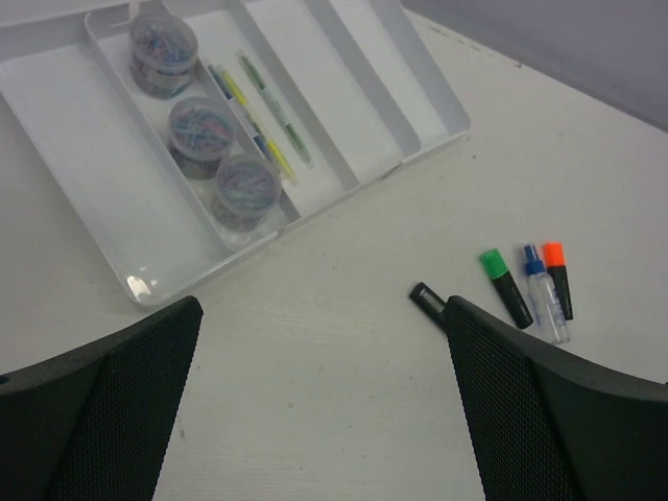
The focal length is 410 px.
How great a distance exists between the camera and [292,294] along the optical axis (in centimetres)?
41.4

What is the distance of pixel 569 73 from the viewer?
2.286ft

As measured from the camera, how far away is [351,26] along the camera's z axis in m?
0.528

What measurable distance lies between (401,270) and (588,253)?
32.5 cm

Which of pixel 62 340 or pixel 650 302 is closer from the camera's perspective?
pixel 62 340

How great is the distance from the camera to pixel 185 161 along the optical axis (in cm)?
37.2

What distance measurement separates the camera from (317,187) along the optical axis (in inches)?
17.71

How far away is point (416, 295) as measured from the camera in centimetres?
45.6

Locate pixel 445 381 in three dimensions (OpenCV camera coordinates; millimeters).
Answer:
(117, 143, 454)

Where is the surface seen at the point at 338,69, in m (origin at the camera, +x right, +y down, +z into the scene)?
(-0.002, -0.228, 0.501)

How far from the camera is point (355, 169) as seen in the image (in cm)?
47.4

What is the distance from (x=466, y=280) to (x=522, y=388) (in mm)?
428

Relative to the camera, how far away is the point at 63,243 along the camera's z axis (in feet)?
1.141

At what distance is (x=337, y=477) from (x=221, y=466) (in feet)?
0.360

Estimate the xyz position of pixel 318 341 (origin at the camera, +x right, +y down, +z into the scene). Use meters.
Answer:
(-0.022, 0.089, 0.412)

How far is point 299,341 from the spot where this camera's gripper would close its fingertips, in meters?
0.266

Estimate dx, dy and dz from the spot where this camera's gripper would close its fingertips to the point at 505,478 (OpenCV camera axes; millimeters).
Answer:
(48, 30, -51)

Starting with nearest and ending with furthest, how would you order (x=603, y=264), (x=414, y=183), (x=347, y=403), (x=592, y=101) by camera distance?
(x=347, y=403)
(x=414, y=183)
(x=603, y=264)
(x=592, y=101)

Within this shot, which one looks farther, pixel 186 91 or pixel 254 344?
pixel 186 91

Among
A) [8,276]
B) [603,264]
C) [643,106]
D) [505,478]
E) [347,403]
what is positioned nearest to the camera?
[505,478]

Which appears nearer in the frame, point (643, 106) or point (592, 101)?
point (592, 101)

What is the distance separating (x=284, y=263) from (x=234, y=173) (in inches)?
4.13

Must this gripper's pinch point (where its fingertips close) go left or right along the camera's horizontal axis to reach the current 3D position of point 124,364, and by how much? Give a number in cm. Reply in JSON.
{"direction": "left", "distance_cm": 4.4}

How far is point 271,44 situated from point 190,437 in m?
0.426

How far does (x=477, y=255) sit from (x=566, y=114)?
0.338 metres

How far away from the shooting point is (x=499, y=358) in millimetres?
100

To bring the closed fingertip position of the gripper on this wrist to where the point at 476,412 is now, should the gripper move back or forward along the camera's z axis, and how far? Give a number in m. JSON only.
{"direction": "back", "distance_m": 0.032}
